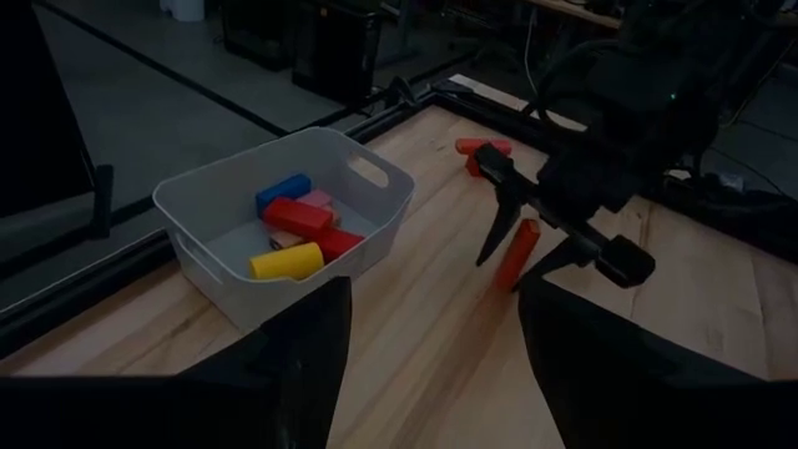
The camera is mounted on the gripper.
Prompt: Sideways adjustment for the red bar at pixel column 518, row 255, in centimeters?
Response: Right by 10.1 cm.

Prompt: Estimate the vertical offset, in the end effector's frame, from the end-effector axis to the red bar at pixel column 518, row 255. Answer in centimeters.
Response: Down by 10.2 cm.

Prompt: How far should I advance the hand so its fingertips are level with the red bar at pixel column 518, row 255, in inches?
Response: 10.4 in.

